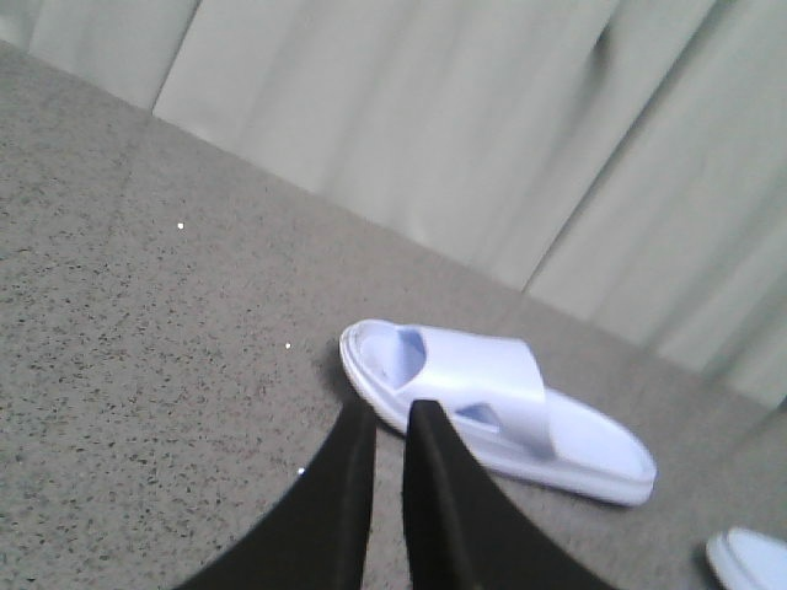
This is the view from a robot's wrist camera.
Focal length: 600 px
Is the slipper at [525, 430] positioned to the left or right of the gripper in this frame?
right
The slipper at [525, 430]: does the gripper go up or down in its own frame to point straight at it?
down
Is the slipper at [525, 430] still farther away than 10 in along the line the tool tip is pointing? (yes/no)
no
